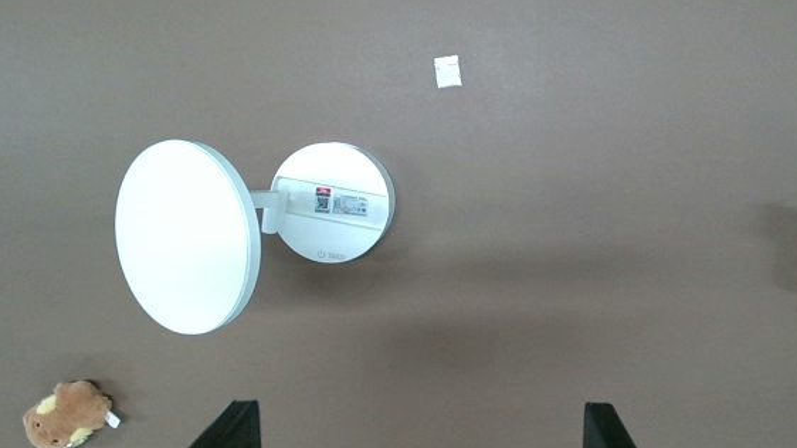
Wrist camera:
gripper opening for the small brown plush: 2 in
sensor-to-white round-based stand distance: 21 in
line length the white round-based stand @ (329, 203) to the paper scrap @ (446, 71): 7 in
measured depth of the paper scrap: 21 in
